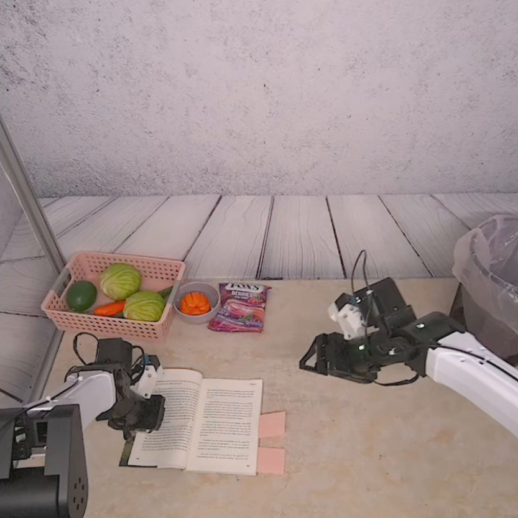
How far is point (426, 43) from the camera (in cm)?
84.3
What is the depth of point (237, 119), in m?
0.949
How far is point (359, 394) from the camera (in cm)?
101.9
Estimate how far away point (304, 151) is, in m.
0.998
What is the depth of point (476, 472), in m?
0.907
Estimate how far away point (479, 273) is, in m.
0.894
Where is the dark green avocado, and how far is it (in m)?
(81, 294), 1.158 m
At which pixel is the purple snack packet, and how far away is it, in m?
(239, 308), 1.148 m
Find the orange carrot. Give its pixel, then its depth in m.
(113, 308), 1.131 m
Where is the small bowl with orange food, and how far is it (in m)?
(194, 301), 1.102 m
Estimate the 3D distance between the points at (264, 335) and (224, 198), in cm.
33.7
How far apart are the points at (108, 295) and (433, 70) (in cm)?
85.4
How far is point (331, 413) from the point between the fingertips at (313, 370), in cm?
18.9
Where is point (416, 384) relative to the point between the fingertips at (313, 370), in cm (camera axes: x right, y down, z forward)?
13.7, 0.4, -14.7
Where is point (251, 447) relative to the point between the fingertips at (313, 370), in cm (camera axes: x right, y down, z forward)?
-11.4, 16.1, 7.8
